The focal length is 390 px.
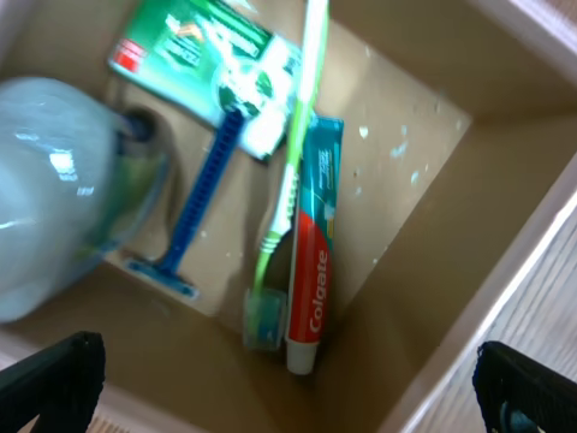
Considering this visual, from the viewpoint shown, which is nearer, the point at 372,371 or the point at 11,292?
the point at 11,292

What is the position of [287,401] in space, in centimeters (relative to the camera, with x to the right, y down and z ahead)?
(0.0, 9.5, 19.9)

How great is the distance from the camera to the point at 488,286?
14.1cm

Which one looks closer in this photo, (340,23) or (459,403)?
(340,23)

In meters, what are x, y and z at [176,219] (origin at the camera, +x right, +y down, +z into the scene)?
(-0.064, 0.002, 0.223)

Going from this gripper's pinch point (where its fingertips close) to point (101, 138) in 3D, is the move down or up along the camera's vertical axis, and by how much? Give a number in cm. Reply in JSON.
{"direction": "up", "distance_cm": 5.8}

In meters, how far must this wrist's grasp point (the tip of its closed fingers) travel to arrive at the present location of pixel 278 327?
0.132

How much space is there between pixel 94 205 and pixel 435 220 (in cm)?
15.9

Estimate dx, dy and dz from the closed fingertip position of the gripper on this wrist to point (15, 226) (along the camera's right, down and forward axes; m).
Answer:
(-0.068, -0.031, 0.003)

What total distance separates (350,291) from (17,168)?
0.609 ft

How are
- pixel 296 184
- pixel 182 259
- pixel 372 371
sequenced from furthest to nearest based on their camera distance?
1. pixel 182 259
2. pixel 296 184
3. pixel 372 371

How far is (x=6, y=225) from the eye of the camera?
0.096m

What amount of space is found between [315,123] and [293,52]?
0.036 metres

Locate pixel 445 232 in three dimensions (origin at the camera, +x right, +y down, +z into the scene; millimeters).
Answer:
(76, 8, 188)

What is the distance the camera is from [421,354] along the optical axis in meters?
0.153

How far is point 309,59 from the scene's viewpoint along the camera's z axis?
18.0 cm

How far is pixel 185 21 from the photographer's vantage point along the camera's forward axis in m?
0.178

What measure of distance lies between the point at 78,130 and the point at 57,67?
0.054 metres

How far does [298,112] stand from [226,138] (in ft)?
0.122

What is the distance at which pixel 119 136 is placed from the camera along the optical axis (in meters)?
0.131

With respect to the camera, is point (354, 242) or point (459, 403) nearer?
point (354, 242)

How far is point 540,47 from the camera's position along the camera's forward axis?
12.7 cm

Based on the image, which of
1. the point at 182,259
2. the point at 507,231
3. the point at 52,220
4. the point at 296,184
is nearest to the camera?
the point at 52,220

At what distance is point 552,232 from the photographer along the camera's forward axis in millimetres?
132

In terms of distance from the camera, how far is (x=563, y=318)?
0.252 metres

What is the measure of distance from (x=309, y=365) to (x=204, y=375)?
0.069 meters

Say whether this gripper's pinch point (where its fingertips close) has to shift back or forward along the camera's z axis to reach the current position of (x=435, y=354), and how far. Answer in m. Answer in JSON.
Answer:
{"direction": "forward", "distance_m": 0.051}
